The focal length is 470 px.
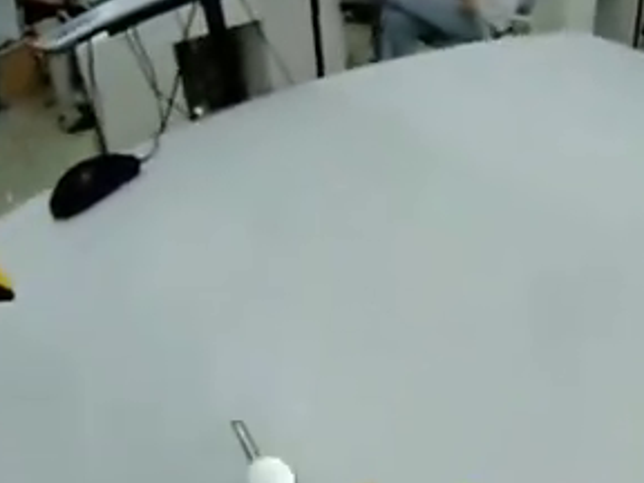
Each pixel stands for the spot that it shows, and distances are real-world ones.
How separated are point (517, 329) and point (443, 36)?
208.8cm

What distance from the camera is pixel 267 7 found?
1.93 metres

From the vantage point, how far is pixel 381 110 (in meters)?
0.53

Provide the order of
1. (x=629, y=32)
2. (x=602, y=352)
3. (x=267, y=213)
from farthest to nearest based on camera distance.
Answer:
1. (x=629, y=32)
2. (x=267, y=213)
3. (x=602, y=352)

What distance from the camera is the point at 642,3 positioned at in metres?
2.74

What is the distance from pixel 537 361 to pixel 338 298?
0.13 m

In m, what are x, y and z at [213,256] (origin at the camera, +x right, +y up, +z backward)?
(-0.082, -0.010, -0.350)

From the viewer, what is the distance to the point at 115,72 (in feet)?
6.14

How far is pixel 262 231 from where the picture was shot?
36.5 cm

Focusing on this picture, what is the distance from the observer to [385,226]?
0.35m

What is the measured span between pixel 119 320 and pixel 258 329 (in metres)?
0.11

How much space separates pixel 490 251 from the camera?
0.31 meters

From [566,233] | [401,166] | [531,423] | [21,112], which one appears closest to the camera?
[531,423]

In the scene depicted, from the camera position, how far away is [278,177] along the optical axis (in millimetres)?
431

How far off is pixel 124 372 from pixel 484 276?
0.24 metres

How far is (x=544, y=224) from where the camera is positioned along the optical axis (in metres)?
0.33

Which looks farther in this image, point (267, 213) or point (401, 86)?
point (401, 86)

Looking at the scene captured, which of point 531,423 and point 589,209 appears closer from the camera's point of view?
point 531,423

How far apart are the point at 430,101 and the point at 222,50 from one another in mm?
482

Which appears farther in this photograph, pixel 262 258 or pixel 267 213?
pixel 267 213

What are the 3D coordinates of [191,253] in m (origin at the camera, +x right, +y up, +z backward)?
(-0.101, -0.008, -0.356)

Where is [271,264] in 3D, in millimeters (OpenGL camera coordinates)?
(-35, -16, -331)

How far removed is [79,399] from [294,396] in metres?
0.14
